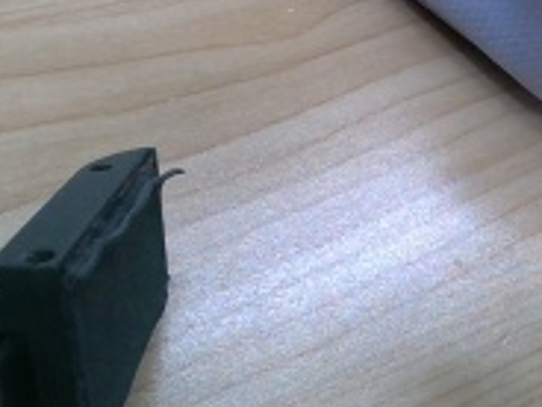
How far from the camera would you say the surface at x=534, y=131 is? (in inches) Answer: 5.7 in.
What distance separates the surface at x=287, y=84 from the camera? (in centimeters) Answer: 14.1 cm.
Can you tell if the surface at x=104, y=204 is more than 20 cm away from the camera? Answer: No.
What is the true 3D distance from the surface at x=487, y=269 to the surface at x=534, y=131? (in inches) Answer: 1.6 in.
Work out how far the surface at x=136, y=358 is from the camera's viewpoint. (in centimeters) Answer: 8.8 cm.
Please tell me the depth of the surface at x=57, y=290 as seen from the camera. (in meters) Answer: 0.068 m.
